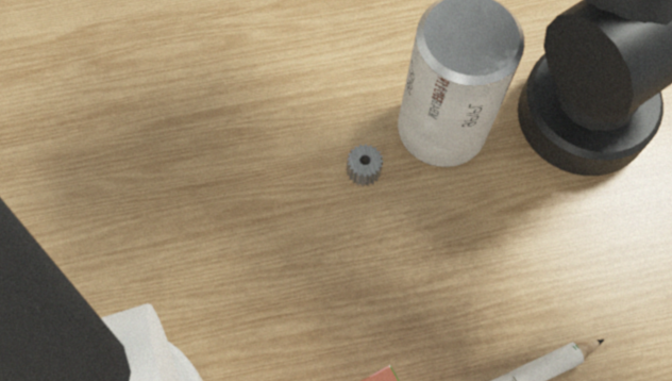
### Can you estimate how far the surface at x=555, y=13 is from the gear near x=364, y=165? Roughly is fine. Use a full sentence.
In the real scene, the gear near x=364, y=165 and the surface at x=555, y=13 are separated by 21 centimeters, point to point.

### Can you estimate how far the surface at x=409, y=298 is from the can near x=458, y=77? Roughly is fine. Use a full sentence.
In the real scene, the can near x=458, y=77 and the surface at x=409, y=298 are separated by 16 centimeters, point to point.

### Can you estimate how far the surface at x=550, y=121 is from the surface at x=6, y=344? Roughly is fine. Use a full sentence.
In the real scene, the surface at x=6, y=344 and the surface at x=550, y=121 are separated by 40 centimeters, point to point.

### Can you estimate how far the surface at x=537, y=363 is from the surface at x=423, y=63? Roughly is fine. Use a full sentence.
In the real scene, the surface at x=423, y=63 and the surface at x=537, y=363 are separated by 21 centimeters, point to point.

